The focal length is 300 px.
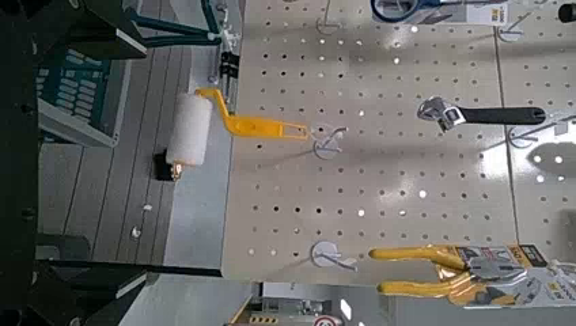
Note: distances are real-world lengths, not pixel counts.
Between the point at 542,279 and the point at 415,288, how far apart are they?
5.79 inches

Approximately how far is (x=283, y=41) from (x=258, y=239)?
30.2 centimetres

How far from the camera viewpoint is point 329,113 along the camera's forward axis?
1.413ft

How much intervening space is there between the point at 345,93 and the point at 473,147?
200 millimetres

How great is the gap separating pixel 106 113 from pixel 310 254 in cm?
30.1

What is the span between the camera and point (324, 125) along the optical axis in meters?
0.427

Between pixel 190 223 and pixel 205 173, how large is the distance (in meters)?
0.325

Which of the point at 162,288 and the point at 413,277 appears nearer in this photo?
the point at 413,277

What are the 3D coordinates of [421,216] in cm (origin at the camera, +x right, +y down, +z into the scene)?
(18.1, 7.1, 40.0)

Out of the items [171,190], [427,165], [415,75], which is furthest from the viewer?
[171,190]

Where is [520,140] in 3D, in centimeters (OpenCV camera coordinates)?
(33.4, -3.5, 42.0)

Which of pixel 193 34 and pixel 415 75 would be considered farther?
pixel 415 75

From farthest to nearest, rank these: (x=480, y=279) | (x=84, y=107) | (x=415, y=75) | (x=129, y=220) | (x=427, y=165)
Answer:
(x=129, y=220) → (x=415, y=75) → (x=427, y=165) → (x=84, y=107) → (x=480, y=279)

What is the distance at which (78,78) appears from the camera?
0.344 meters

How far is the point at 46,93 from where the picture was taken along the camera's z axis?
34.1 cm

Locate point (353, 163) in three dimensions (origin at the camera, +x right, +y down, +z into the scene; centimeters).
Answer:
(9.1, -0.2, 41.5)

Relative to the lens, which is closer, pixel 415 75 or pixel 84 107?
pixel 84 107

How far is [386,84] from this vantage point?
0.440 metres

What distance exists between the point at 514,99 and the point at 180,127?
0.474 m

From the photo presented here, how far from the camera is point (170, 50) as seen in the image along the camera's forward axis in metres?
0.815

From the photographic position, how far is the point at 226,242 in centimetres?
39.2

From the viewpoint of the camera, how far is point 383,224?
0.398m

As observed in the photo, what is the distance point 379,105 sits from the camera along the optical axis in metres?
0.433
